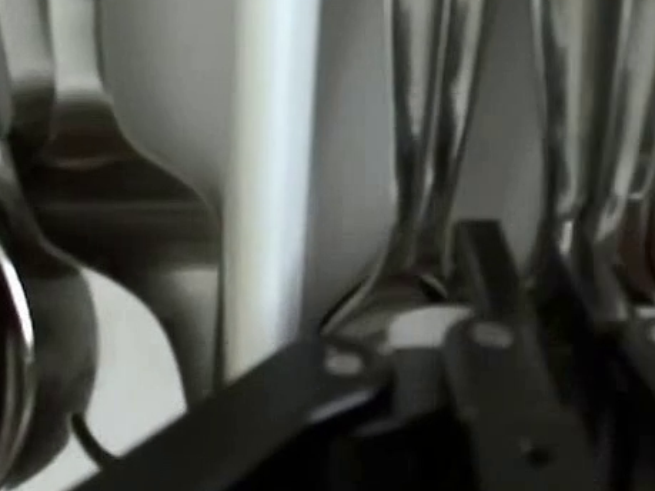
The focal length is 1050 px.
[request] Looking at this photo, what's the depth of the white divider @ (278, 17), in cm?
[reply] 14.4 cm
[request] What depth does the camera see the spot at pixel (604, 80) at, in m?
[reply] 0.178 m
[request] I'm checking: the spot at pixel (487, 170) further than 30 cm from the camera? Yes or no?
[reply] No
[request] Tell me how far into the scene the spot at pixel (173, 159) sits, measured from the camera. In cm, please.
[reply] 18.8 cm
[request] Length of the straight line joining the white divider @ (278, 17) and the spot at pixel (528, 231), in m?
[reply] 0.069 m
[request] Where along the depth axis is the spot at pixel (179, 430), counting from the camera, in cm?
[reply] 10.8 cm
